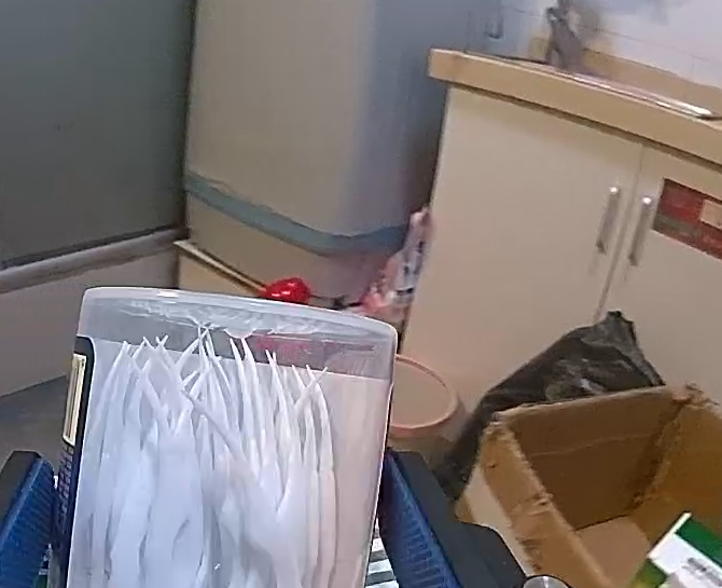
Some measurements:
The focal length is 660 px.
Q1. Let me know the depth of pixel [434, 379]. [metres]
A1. 1.225 metres.

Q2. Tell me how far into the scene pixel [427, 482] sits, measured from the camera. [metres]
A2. 0.110 metres.

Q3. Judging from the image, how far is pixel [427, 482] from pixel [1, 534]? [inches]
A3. 2.7 inches.

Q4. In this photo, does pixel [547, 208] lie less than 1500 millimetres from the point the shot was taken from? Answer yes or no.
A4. Yes.

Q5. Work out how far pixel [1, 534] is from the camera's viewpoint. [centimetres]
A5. 8.3 centimetres.

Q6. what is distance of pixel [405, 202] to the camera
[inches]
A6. 49.4 inches.

